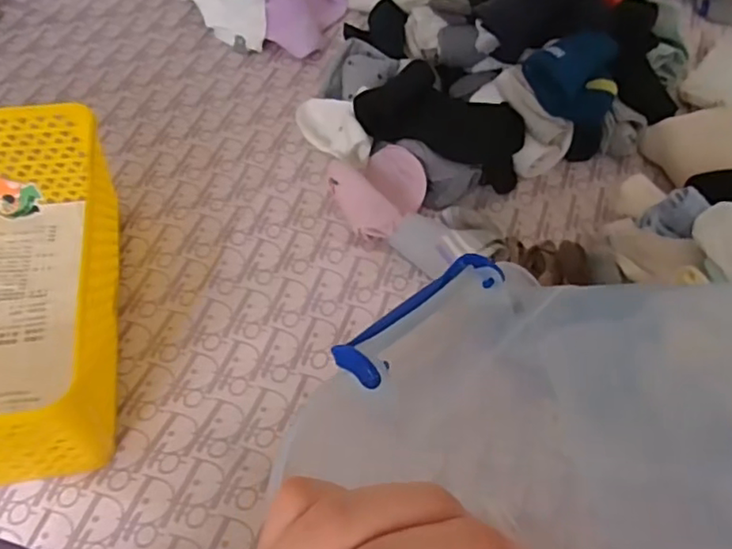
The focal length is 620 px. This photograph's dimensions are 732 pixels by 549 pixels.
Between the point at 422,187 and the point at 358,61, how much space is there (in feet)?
0.527

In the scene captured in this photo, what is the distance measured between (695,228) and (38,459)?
0.503 metres

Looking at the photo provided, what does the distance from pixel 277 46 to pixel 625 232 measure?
44.0 centimetres

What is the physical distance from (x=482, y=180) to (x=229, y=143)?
10.22 inches

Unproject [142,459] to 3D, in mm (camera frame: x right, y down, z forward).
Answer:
(-163, 135, 451)

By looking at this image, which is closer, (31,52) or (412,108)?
(412,108)

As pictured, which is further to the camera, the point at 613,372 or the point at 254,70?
the point at 254,70

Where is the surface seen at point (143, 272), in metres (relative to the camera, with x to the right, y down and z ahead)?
(-0.197, -0.002, 0.545)

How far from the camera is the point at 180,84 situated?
677 millimetres

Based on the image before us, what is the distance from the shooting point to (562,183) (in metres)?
0.625

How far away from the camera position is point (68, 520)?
0.433 metres

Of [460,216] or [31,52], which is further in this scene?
[31,52]

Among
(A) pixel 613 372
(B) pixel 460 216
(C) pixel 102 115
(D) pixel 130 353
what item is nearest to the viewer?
(A) pixel 613 372

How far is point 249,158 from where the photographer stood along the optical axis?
620 mm

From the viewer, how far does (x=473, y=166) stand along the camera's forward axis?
1.916 feet

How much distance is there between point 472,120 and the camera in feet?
1.911

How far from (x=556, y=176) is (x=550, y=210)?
46 millimetres

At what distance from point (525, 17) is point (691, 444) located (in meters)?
0.414

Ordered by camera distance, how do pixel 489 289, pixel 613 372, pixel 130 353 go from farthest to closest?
pixel 130 353 > pixel 613 372 > pixel 489 289

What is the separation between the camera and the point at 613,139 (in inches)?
24.67

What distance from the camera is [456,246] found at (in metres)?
0.525

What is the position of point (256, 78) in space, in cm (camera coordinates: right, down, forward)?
(-12.2, -21.9, 68.8)

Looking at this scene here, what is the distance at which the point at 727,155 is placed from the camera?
0.586 meters
